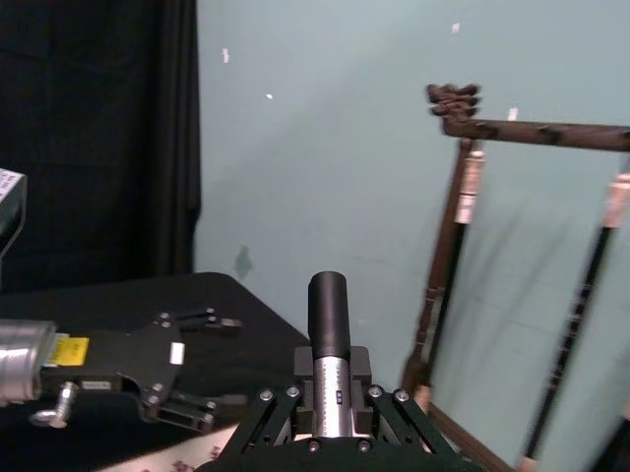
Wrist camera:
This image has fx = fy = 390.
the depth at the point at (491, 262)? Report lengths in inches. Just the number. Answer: 15.4
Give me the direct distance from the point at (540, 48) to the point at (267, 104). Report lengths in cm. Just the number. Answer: 46.3
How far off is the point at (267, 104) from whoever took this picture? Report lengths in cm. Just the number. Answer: 70.1
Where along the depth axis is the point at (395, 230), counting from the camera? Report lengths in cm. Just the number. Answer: 49.1
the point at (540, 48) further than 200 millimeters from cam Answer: Yes
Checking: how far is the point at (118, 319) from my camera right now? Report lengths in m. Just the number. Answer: 0.626
